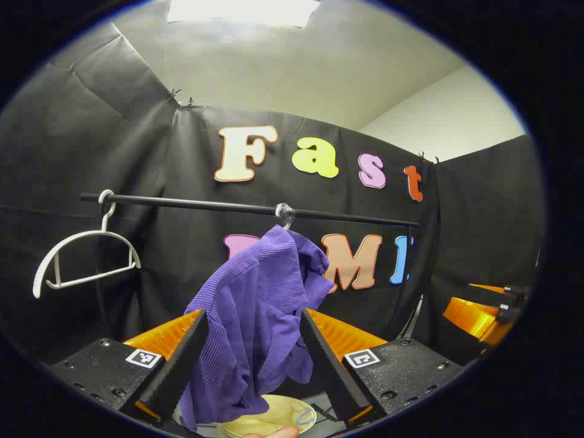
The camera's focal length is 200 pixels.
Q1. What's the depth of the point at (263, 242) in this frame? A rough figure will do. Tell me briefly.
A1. Maybe 30 centimetres.

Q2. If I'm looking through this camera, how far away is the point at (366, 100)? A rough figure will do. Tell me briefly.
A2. 158 centimetres.

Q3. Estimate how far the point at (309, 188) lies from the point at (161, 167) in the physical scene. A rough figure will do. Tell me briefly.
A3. I'd say 61 centimetres.

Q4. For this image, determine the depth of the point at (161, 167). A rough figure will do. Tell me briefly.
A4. 60 centimetres.

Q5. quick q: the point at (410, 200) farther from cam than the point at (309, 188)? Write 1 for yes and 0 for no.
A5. 1

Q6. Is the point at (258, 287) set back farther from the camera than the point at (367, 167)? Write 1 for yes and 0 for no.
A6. 0

